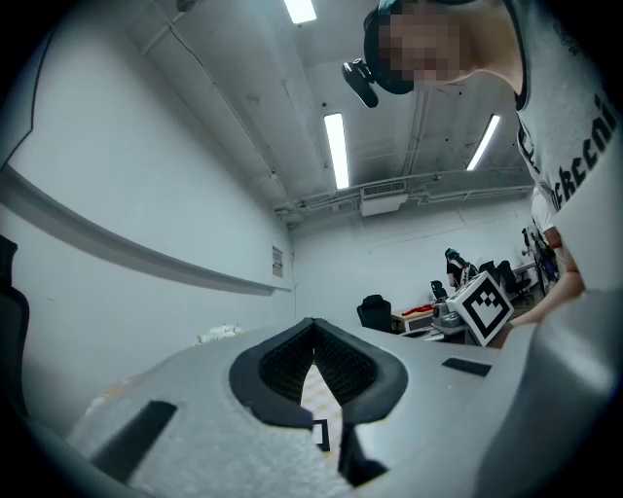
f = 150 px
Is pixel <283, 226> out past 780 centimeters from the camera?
No.

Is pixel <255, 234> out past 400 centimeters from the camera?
No.

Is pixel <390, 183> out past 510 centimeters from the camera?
No.

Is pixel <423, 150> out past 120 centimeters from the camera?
Yes.

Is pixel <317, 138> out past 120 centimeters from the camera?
Yes.

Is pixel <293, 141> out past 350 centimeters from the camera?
No.

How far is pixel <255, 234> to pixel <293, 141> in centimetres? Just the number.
152

